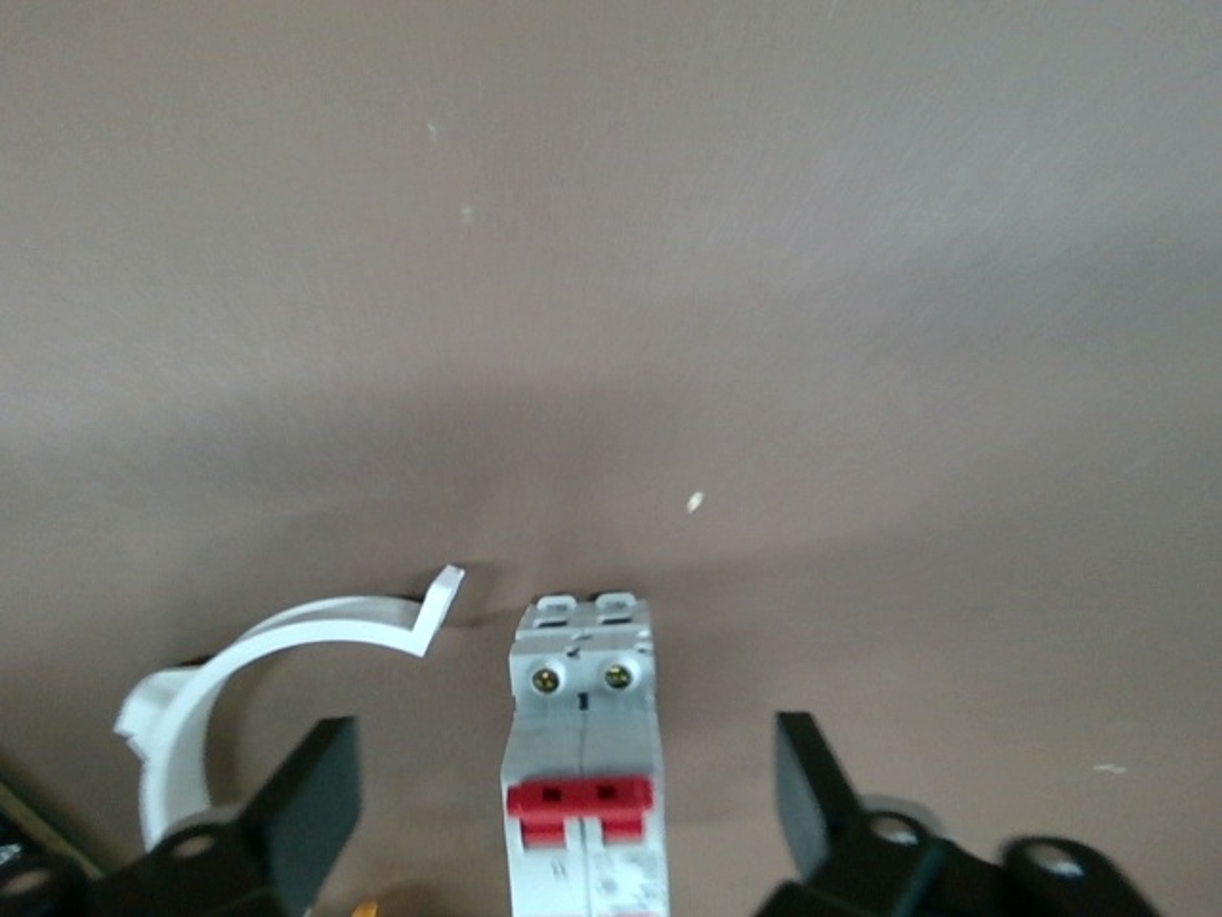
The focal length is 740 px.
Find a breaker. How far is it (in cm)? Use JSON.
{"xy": [583, 793], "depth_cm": 16.5}
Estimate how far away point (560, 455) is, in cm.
21.7
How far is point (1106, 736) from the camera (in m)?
0.231
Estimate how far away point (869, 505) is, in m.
0.219
